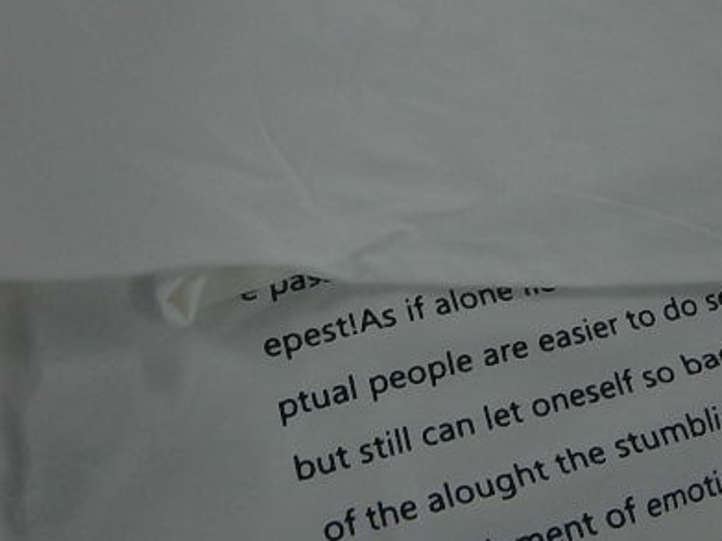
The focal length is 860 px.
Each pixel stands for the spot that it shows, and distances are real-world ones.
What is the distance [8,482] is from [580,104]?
248 millimetres

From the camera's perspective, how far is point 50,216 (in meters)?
0.319

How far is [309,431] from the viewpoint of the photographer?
30.4 centimetres

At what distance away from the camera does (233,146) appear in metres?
0.329

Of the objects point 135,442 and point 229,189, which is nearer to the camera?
point 135,442

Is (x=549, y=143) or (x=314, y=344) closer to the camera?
(x=314, y=344)

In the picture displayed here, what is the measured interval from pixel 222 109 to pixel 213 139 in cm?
1.3

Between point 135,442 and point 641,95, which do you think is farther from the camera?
point 641,95

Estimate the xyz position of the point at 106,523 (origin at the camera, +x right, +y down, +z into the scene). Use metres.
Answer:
(-0.081, 0.081, 0.292)

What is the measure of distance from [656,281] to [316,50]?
0.162 m

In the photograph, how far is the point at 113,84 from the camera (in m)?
0.334

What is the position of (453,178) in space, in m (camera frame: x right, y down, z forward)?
(0.036, -0.036, 0.331)

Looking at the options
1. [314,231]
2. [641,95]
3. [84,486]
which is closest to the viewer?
[84,486]

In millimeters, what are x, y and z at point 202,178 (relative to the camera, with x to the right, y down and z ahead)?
(-59, -35, 325)

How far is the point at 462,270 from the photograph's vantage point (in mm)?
322

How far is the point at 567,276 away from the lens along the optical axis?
324mm

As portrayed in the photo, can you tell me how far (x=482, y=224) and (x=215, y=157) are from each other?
0.343 ft

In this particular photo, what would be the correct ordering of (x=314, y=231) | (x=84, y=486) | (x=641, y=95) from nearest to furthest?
(x=84, y=486) < (x=314, y=231) < (x=641, y=95)

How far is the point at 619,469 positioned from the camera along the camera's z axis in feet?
1.001

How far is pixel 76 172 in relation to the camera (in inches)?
12.73

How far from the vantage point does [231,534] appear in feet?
0.964

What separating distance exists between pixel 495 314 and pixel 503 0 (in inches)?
5.33

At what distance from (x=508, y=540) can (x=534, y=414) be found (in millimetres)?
43
